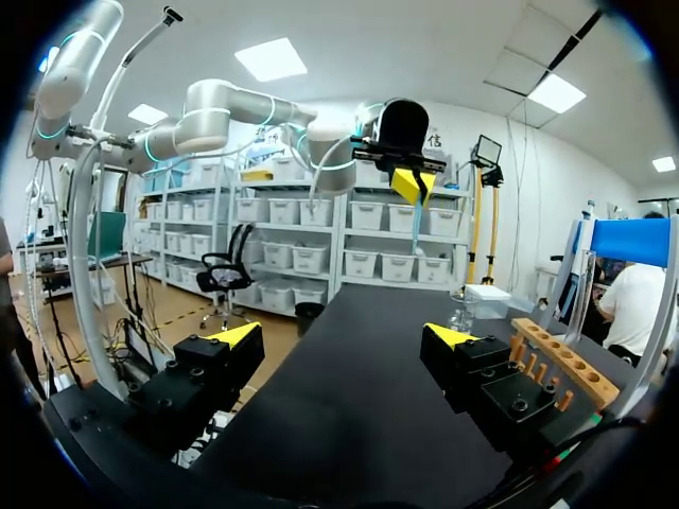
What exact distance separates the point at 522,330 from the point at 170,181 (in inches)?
146.49

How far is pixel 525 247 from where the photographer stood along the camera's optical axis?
2.039 m

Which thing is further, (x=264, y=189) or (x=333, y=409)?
(x=264, y=189)

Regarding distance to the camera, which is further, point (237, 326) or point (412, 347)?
point (237, 326)

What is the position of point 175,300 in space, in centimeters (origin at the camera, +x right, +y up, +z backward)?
(-203.6, -64.2, -210.0)

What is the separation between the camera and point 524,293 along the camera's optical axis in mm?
2056

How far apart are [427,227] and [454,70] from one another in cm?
166.9

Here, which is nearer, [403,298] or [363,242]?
[403,298]

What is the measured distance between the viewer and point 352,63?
5.521 ft

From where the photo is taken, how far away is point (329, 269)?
207.6 cm

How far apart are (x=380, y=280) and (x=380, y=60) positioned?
2128 mm

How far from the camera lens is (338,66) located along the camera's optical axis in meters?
1.744

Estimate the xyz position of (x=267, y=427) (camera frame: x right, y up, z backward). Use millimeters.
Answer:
(-78, -185, -165)

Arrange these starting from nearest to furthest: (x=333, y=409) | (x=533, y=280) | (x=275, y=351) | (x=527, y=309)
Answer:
(x=333, y=409)
(x=527, y=309)
(x=275, y=351)
(x=533, y=280)

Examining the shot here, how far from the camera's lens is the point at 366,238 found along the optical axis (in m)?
2.221

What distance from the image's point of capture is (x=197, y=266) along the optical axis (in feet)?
8.084

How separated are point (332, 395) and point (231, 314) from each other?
78.17 inches

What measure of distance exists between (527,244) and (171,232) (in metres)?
4.614

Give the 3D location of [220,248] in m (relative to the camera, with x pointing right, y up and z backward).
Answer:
(-1.403, -0.011, -2.277)

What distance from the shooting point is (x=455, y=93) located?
1882 mm

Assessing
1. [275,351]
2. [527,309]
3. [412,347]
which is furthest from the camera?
[275,351]

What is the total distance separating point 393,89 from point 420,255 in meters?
1.923

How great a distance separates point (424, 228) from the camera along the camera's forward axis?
1957mm
